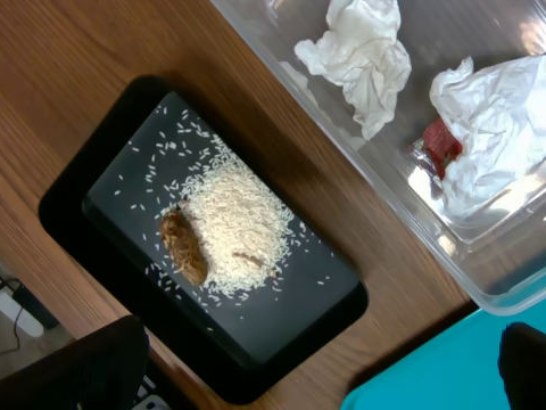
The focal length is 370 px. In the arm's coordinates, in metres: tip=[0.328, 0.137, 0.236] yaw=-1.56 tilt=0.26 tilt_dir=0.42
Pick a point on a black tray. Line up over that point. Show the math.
Black tray: pixel (241, 341)
Where the gripper would land: (354, 186)
Offset right in the picture ≈ -0.113 m
Offset up in the picture ≈ -0.165 m
Picture right, in the arm's axes = (cos(yaw), sin(yaw)) = (cos(-1.56), sin(-1.56)) = (0.011, -1.000)
Picture up, in the arm's axes = (-sin(yaw), cos(yaw)) = (1.000, 0.011)
Move = offset right × picture right + offset up × picture up = -0.113 × (0.011, -1.000) + (-0.165) × (1.000, 0.011) = (-0.166, 0.111) m
Target = tip + move = (0.328, 0.137) + (-0.166, 0.111) = (0.162, 0.248) m
Length of the move = √((-0.166)² + 0.111²) = 0.200 m
Lined up to begin with (within 0.02 m)? 0.200 ≥ 0.02, so no
